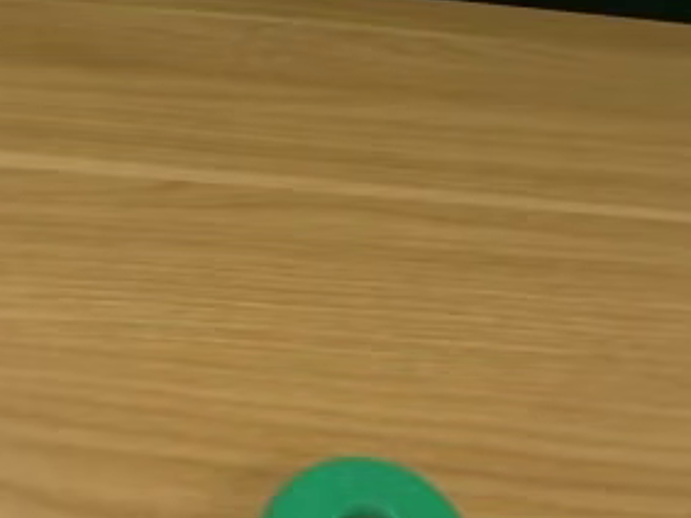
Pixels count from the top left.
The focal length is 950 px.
Input: Which object has the greater depth, point <216, 155> or point <389, 350>? Answer in a sentence.
Output: Point <216, 155> is more distant.
Input: Depth reading at point <62, 419> (millimeters)? Answer in a sentence.
Output: It's 297 mm away.
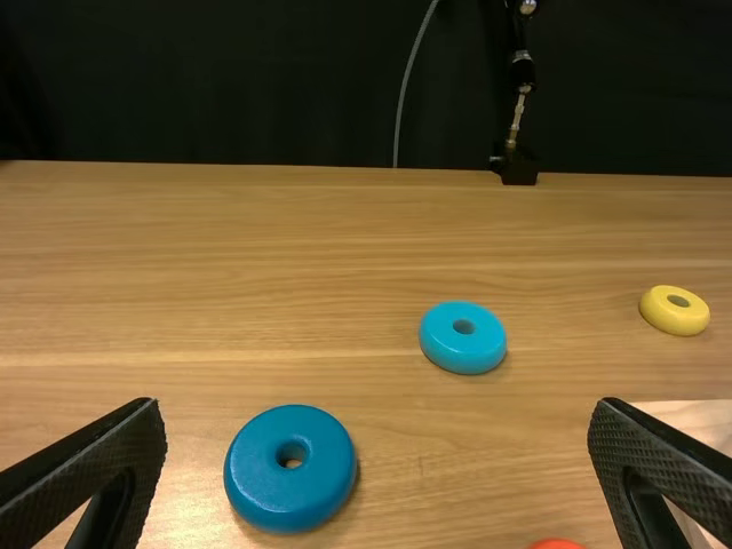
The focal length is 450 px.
Input: Which object has the greater depth, point <150, 516> or point <126, 146>? Answer in a sentence.
Output: Point <126, 146> is more distant.
Input: Depth reading at point <581, 157> (millimeters)? Answer in a sentence.
Output: It's 730 mm away.
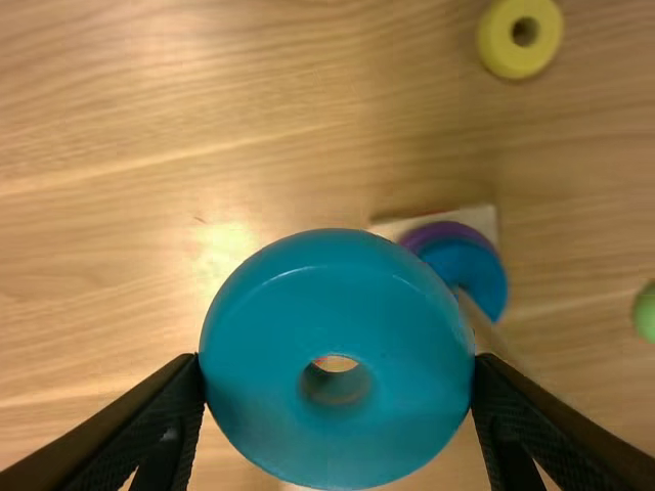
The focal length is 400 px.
Input: Which object has the greater depth, point <102, 338> or point <161, 92>? Answer in a sentence.
Output: Point <102, 338> is more distant.
Input: Depth reading at point <567, 198> (millimeters)? Answer in a sentence.
Output: It's 277 mm away.
